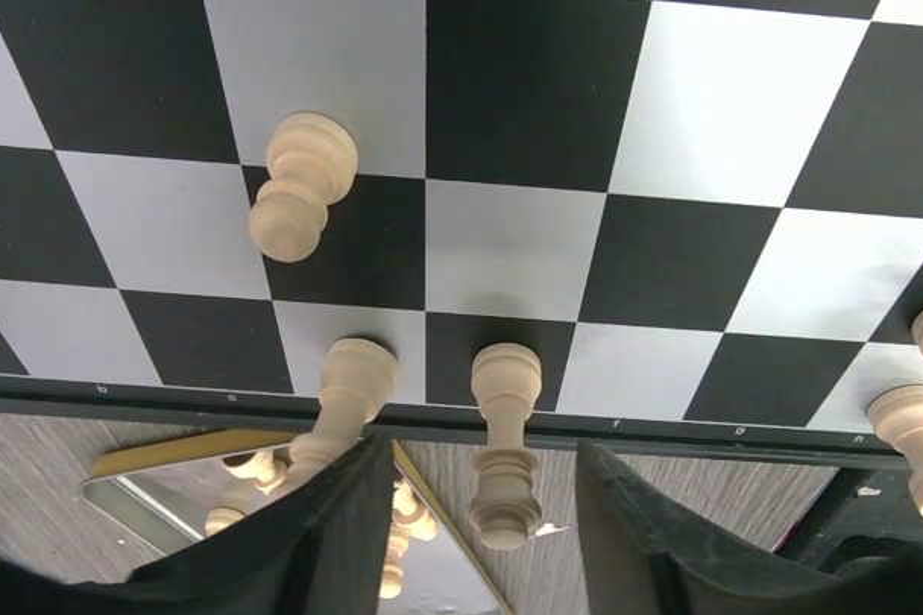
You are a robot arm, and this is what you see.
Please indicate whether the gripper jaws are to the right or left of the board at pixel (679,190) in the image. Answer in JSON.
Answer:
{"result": "left"}
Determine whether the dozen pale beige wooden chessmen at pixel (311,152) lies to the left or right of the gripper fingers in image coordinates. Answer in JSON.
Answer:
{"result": "left"}
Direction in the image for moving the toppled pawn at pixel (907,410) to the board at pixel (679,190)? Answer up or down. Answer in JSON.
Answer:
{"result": "up"}
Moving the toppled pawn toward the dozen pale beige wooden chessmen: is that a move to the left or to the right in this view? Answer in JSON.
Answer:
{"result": "left"}
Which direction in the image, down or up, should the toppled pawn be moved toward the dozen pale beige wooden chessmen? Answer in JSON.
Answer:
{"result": "up"}
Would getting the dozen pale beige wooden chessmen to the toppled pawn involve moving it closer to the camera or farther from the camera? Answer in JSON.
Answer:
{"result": "farther"}
